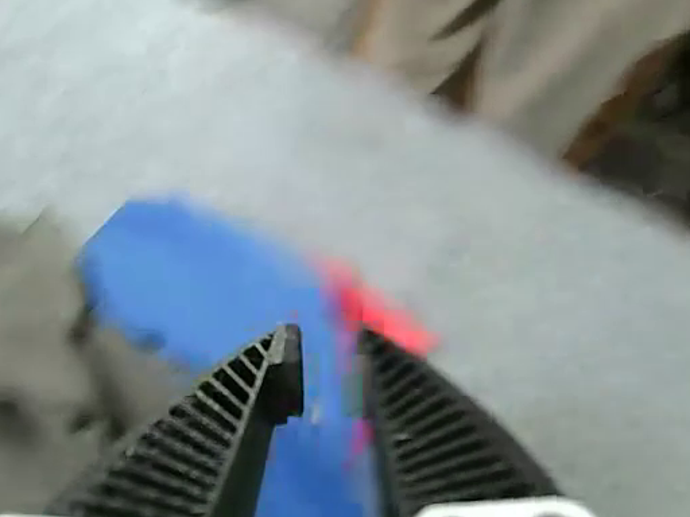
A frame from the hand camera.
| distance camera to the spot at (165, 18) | 45.1 centimetres |
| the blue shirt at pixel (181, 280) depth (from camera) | 34.8 centimetres |
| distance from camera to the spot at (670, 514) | 32.8 centimetres |
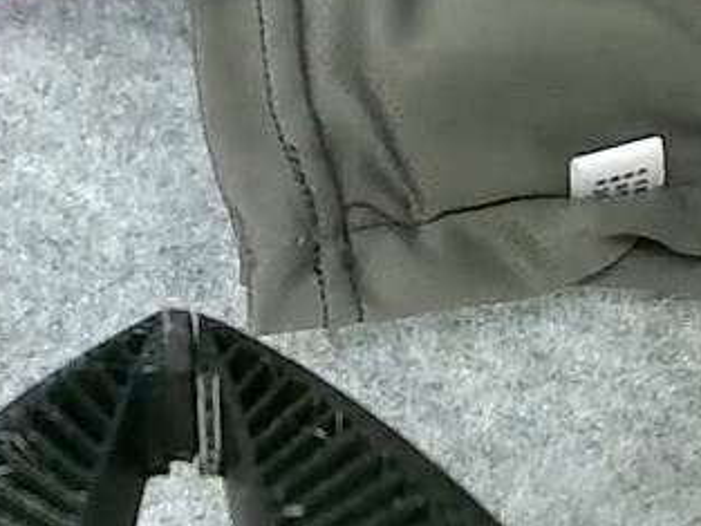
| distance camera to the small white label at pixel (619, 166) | 19.2 centimetres |
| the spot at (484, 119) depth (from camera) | 18.8 centimetres |
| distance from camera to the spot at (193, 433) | 12.0 centimetres |
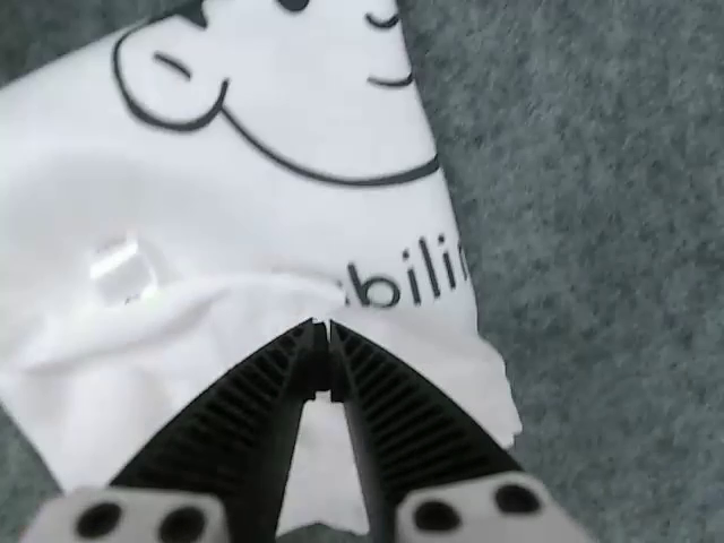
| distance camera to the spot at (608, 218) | 18.6 centimetres |
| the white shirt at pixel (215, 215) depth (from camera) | 16.1 centimetres |
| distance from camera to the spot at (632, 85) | 16.9 centimetres |
